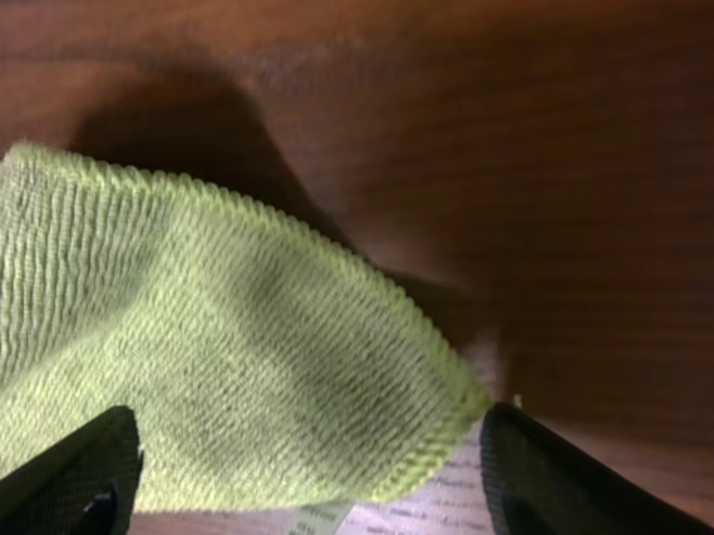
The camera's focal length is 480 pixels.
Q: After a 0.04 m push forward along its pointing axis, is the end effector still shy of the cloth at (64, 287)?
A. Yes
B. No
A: B.
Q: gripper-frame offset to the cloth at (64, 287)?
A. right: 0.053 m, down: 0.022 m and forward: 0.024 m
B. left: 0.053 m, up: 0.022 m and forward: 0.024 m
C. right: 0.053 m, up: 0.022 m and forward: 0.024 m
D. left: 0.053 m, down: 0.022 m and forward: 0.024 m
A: B.
